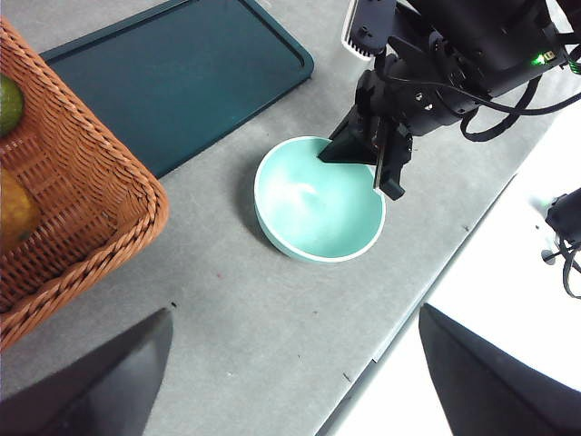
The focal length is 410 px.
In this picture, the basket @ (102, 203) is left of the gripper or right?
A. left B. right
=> A.
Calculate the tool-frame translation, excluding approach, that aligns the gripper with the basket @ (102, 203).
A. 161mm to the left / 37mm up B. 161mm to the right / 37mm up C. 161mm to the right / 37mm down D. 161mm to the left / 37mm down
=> D.
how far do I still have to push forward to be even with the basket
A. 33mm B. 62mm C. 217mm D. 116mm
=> C.
